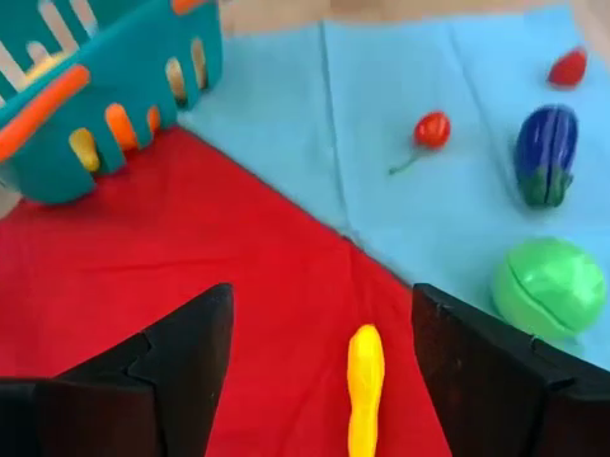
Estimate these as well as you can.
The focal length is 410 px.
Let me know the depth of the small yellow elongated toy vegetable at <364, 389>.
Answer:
0.19 meters
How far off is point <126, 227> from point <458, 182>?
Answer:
0.22 meters
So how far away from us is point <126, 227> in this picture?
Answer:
0.26 meters
